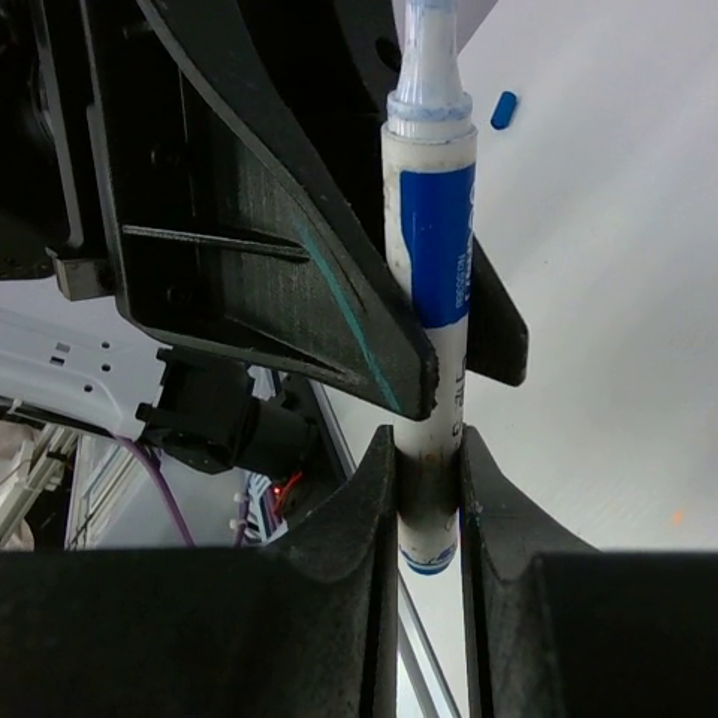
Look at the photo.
[request] How far is the blue label near (434, 198) laterally from where the fingertips are?
[reply] Right 1 mm
